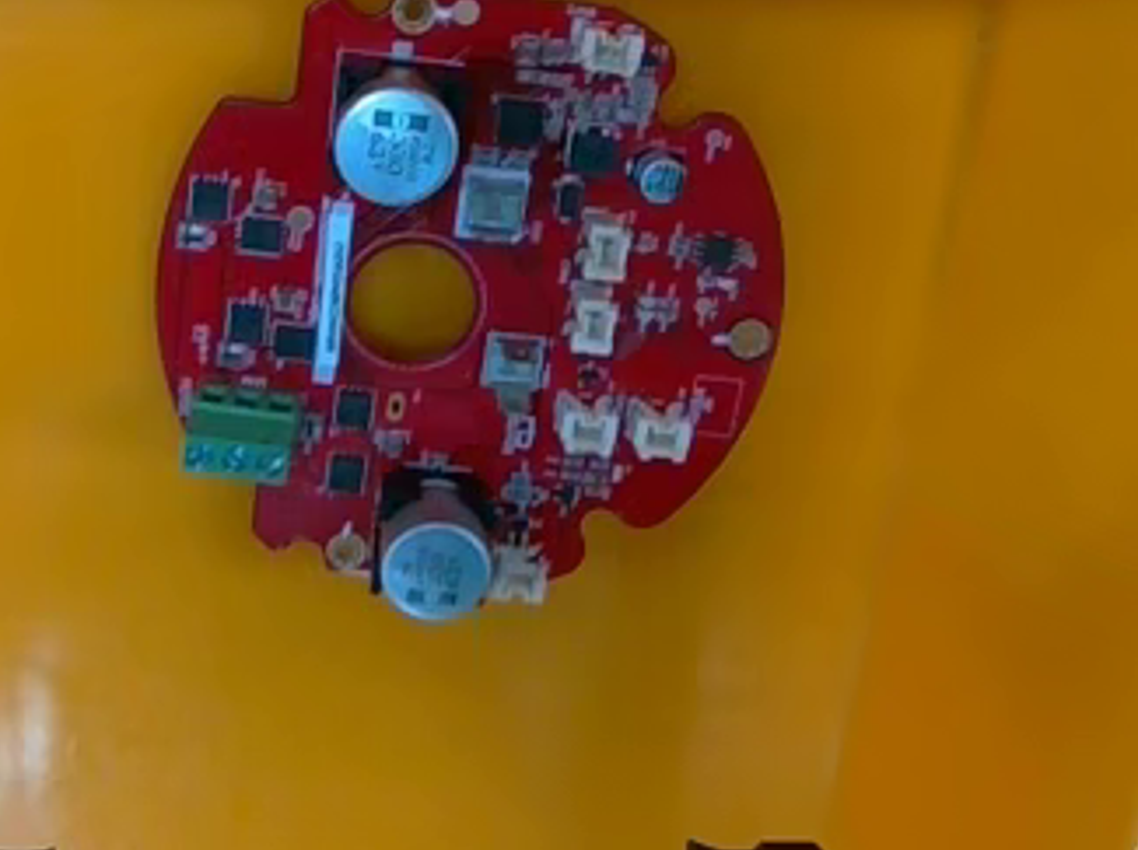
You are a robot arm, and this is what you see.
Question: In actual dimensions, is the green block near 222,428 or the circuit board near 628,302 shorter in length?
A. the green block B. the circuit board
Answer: A.

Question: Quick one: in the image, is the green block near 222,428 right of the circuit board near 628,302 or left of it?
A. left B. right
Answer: A.

